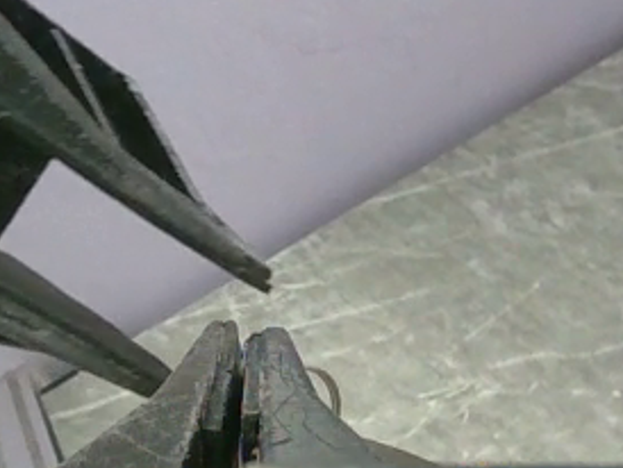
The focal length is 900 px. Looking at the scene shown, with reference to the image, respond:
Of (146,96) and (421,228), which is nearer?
(146,96)

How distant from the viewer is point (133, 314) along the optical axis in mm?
803

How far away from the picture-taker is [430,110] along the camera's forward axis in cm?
84.9

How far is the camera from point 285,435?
95mm

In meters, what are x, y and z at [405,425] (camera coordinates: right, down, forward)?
(0.066, 0.135, 0.630)

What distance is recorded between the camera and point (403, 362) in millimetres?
673

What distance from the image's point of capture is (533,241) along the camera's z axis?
0.724m

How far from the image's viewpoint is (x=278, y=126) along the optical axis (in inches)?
30.67

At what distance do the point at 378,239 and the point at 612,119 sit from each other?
23.8cm

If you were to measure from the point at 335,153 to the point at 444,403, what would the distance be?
0.280 m

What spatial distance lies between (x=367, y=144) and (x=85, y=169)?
0.673 meters

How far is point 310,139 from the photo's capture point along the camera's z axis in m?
0.802

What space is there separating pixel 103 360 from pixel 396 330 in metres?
0.525

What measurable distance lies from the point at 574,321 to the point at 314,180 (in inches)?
10.98

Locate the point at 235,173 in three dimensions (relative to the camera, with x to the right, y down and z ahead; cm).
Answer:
(-6.7, -5.3, 78.4)

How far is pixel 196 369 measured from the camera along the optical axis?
120 millimetres

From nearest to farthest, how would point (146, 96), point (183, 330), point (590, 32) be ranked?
point (146, 96), point (183, 330), point (590, 32)

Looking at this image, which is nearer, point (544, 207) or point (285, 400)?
point (285, 400)

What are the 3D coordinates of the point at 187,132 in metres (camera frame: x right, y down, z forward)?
(-0.103, -0.084, 0.742)

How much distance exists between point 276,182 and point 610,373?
13.28 inches

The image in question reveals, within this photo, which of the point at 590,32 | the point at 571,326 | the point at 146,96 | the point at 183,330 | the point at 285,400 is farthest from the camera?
the point at 590,32

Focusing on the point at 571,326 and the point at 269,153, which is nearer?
the point at 571,326

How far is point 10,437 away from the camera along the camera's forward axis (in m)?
0.728
